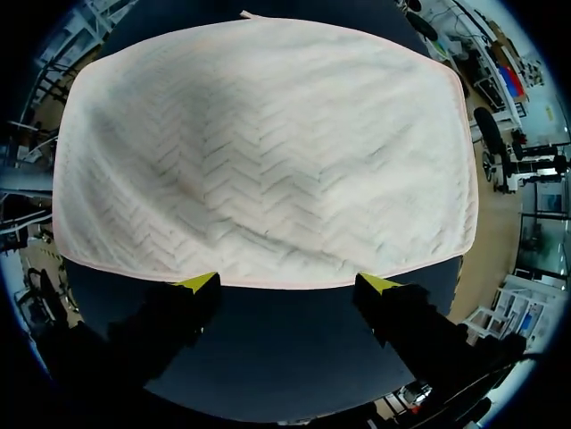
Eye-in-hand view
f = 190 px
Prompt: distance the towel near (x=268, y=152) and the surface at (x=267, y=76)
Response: 9.1 centimeters

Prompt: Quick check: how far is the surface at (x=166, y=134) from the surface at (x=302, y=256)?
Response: 18.4 centimeters

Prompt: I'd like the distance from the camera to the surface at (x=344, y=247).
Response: 17.1 centimeters

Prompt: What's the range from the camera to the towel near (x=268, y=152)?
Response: 16.3 centimeters

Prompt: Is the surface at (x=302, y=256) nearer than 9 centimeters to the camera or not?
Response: nope

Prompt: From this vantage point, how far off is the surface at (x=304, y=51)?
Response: 16.5 centimeters

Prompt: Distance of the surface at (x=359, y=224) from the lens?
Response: 17.3 centimeters

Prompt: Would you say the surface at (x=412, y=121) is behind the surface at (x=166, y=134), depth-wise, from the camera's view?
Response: yep

